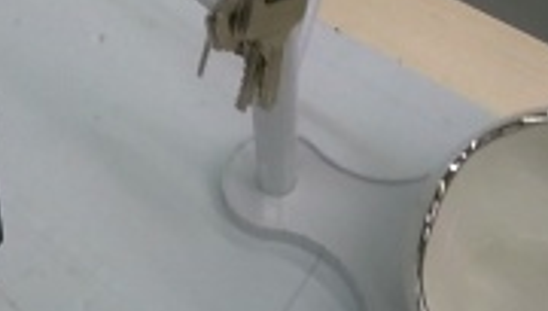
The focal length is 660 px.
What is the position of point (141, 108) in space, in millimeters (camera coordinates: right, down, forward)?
(-79, -28, 388)

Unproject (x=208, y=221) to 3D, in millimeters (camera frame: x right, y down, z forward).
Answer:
(-35, 34, 356)

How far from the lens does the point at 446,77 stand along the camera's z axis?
1.335 feet

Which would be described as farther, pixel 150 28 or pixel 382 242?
pixel 150 28

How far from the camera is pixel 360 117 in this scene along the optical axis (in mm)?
383

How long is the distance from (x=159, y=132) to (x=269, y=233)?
89 millimetres

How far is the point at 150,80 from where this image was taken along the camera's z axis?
15.62 inches

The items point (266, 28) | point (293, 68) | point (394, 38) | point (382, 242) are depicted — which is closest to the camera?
point (266, 28)

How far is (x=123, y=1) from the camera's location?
0.425m

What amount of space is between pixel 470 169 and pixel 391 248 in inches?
2.85

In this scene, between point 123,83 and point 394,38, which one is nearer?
point 123,83

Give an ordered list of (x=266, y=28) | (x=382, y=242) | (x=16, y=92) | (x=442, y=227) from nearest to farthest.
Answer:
1. (x=266, y=28)
2. (x=442, y=227)
3. (x=382, y=242)
4. (x=16, y=92)

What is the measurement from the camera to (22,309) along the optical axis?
0.335 m

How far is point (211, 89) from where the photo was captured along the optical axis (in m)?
0.393

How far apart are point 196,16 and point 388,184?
0.542 feet

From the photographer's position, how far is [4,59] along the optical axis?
1.328 ft

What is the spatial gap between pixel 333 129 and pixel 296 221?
64mm

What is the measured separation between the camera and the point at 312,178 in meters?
0.354

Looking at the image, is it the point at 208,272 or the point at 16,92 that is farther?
the point at 16,92

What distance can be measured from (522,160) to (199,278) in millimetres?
165

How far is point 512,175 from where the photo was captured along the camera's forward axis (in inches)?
11.51

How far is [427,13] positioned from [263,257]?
20.1 centimetres

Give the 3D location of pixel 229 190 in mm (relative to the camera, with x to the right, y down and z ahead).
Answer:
(-24, 18, 351)
